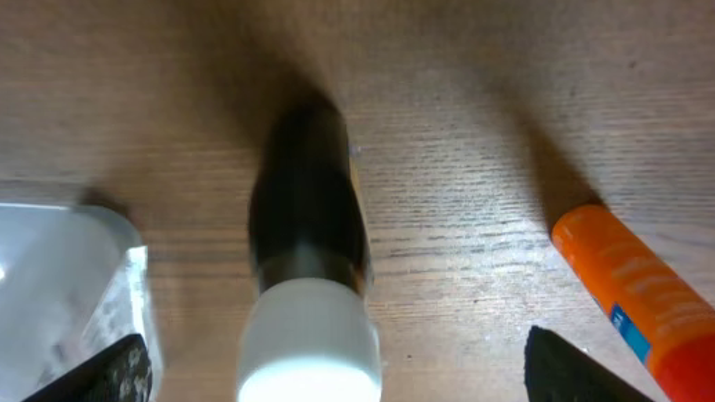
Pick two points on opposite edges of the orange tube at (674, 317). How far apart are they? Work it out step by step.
Physical span ≈ 2.8 cm
Endpoints: (638, 357), (696, 294)
Span in the image = sqrt((696 - 638)^2 + (357 - 294)^2) = 86 px
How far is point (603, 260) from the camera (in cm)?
17.0
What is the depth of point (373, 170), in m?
0.187
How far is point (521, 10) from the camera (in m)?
0.156
